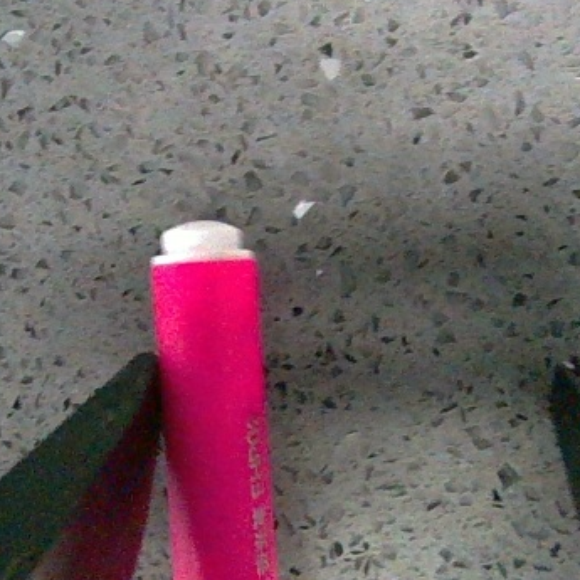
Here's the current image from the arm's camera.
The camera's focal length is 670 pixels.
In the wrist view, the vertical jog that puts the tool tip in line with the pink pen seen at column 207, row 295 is 0.6 inches up.
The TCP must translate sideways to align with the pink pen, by 0.8 inches left.
